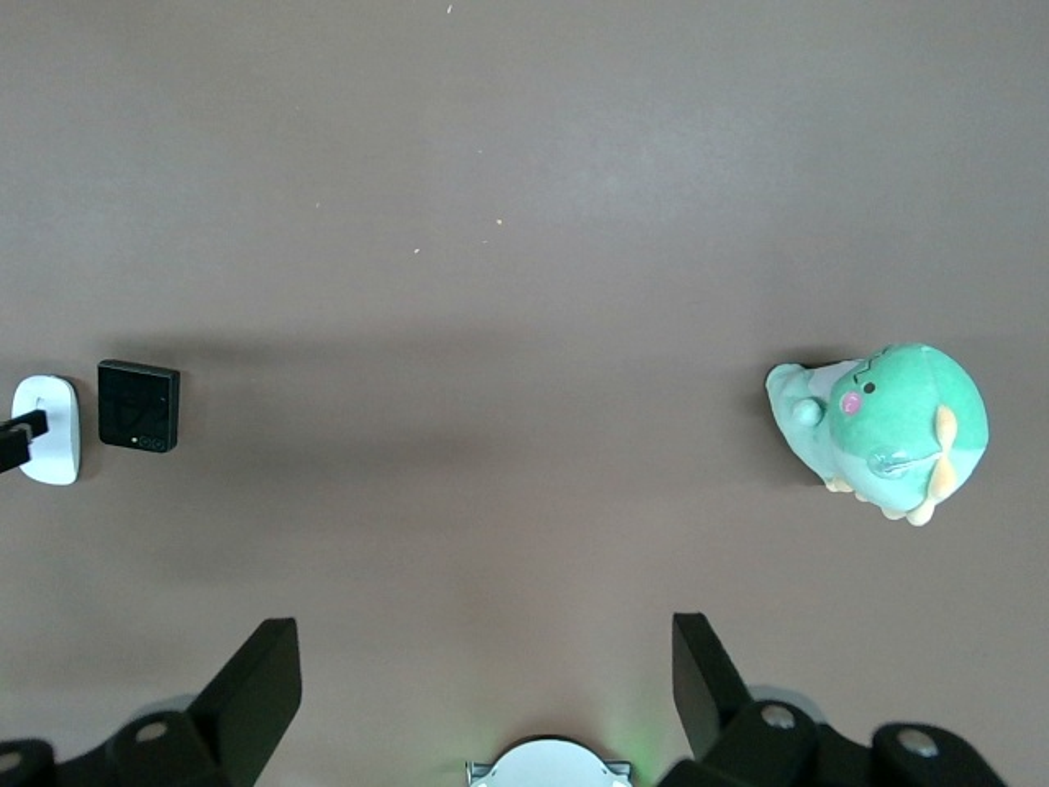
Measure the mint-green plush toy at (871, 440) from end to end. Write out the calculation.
Real span ≈ 16.2 cm
Edge pixels: (796, 453), (988, 421)
Apparent span = √((988 − 796)² + (453 − 421)²) = 195 px
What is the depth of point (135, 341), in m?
0.613
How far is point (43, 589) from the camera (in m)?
0.682
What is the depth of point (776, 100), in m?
0.546
